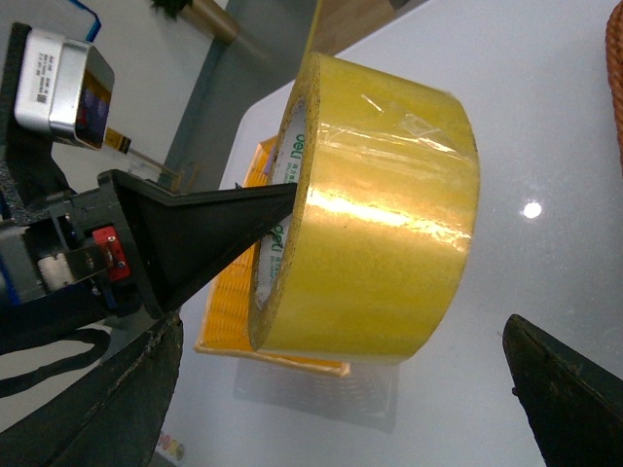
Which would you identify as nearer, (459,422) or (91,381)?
(91,381)

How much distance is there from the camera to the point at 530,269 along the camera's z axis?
357 millimetres

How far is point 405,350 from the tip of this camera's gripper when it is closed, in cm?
2.1

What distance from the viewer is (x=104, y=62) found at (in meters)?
0.161

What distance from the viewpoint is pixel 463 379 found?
1.174 feet

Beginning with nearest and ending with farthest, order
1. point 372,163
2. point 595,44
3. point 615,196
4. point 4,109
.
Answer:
point 372,163 < point 4,109 < point 615,196 < point 595,44

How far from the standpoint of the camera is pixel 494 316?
0.362 m

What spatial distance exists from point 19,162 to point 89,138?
27 mm

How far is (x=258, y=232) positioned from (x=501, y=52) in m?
0.475

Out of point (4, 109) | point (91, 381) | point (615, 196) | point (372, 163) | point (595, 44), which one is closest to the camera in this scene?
point (91, 381)

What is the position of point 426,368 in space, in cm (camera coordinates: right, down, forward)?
(11.5, 13.1, 38.7)

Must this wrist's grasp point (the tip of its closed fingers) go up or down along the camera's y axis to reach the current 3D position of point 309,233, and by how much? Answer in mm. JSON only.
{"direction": "up", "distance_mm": 24}

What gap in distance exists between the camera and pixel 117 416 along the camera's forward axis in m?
0.071

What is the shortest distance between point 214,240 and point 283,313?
6.2 centimetres

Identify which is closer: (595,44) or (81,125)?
(81,125)

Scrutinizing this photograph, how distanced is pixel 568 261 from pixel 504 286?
0.057 metres

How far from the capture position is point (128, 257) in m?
0.131

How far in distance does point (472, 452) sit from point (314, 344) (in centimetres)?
30.3

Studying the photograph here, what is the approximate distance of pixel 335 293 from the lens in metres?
0.095

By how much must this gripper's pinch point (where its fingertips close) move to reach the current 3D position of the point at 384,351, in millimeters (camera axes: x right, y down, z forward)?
(12, 9, 7)

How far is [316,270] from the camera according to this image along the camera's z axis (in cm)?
9.2

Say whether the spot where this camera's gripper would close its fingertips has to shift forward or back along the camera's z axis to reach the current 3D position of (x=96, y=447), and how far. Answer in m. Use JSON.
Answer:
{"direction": "back", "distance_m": 0.034}

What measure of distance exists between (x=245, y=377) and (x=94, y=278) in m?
0.478

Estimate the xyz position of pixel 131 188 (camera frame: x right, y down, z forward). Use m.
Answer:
(-0.063, -0.018, 0.136)

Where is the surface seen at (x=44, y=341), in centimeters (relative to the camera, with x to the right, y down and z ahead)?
(-10.5, 4.0, 15.0)

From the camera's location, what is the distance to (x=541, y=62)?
43.2 cm

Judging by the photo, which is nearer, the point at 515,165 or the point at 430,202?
the point at 430,202
